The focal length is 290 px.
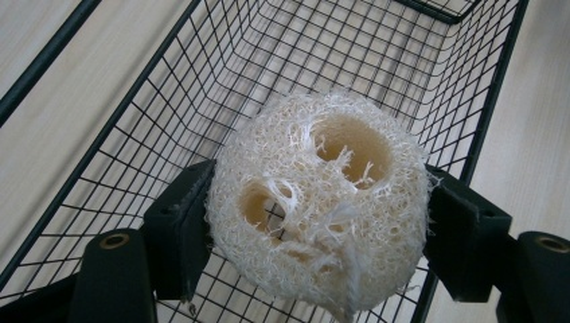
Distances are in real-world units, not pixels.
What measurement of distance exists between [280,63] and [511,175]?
186 millimetres

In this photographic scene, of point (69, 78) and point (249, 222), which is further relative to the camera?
point (69, 78)

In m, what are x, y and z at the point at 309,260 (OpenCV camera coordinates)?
(0.006, 0.023, 0.068)

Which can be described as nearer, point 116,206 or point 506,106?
point 116,206

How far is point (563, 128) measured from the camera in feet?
0.716

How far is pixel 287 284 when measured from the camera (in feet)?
0.223

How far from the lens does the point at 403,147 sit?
0.257 feet

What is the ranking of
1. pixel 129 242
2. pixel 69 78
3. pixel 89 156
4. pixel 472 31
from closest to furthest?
pixel 129 242
pixel 89 156
pixel 69 78
pixel 472 31

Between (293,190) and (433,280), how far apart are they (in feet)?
0.250

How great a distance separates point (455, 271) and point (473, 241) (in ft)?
0.035

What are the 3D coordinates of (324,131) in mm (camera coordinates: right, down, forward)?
(11, -9, 84)

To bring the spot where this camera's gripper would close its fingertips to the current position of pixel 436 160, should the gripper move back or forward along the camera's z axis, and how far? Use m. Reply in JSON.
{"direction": "forward", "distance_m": 0.093}

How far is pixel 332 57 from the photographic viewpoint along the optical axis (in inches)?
8.77

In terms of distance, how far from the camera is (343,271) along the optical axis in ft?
0.221

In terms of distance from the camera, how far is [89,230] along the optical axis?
7.25 inches

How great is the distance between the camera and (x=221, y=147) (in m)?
0.202

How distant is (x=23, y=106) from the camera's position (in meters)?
0.202

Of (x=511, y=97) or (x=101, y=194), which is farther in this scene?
(x=511, y=97)

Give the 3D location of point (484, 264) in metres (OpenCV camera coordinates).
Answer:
(0.048, 0.025, 0.070)

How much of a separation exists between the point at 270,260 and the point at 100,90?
20.4 centimetres

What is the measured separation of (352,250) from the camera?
0.221 ft

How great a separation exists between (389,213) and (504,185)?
0.188 meters

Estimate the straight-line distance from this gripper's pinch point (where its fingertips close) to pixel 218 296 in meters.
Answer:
0.112

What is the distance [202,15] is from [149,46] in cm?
4.6

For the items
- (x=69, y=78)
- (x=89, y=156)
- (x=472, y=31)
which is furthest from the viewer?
(x=472, y=31)

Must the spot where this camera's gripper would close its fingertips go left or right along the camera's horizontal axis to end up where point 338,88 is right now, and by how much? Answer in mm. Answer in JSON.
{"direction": "right", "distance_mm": 30}

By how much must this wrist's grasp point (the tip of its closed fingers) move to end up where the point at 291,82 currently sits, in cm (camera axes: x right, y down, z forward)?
(-0.5, -6.6, 10.3)
